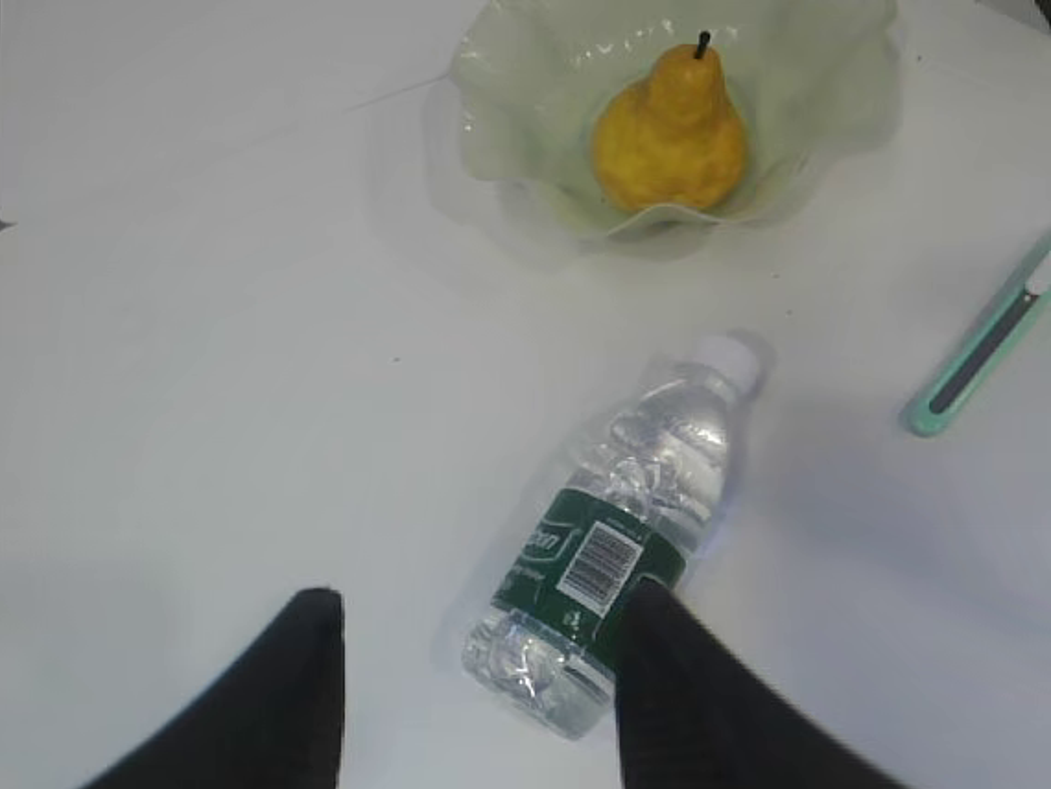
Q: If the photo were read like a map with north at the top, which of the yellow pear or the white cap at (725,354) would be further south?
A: The white cap.
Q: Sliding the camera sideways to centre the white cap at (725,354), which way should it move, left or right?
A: Right.
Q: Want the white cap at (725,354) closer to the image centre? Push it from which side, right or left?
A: Right.
